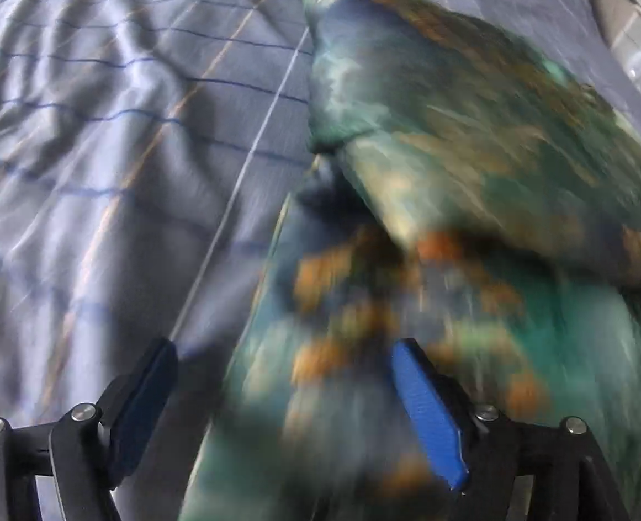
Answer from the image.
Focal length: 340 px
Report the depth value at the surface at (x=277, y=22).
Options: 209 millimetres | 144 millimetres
209 millimetres
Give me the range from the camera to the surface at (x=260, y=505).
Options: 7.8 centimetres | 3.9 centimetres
7.8 centimetres
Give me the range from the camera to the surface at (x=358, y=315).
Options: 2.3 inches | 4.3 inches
4.3 inches
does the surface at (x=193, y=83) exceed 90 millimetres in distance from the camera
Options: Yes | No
Yes
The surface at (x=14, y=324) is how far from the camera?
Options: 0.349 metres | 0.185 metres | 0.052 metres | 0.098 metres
0.098 metres
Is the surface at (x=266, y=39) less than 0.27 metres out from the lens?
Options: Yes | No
Yes
